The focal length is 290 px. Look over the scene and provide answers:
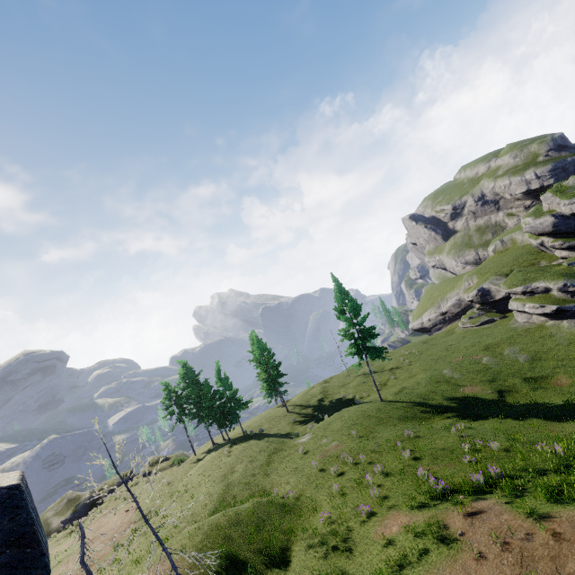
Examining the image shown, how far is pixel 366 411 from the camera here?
99.2 feet

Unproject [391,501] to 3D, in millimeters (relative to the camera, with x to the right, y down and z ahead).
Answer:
(5679, 11727, 15734)

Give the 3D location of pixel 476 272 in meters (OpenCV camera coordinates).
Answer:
(34.00, -2.67, 51.69)

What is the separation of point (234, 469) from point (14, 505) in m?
28.6

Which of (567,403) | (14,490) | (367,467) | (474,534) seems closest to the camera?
(14,490)

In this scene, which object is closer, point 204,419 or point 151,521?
point 151,521

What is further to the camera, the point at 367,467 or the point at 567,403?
the point at 567,403

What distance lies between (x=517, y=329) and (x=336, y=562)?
3793 cm

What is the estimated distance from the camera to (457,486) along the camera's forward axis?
604 inches

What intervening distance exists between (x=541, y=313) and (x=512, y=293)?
461 centimetres

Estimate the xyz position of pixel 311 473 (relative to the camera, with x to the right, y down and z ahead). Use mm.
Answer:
(1844, 14438, 22266)

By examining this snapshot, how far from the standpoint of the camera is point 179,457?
4181 cm

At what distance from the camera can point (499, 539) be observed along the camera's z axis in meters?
10.8

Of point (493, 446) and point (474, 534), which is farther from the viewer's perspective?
point (493, 446)

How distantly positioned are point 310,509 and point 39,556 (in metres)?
18.8

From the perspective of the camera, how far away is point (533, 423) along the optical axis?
20.8 meters

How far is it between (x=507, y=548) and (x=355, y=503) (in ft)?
27.3

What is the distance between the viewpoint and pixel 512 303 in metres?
39.6

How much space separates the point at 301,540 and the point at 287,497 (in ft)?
15.2

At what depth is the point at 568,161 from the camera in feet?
170

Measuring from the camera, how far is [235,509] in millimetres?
19000

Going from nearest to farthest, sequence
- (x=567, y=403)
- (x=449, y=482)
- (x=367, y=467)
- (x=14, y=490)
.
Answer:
(x=14, y=490)
(x=449, y=482)
(x=367, y=467)
(x=567, y=403)

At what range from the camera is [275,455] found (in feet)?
92.3
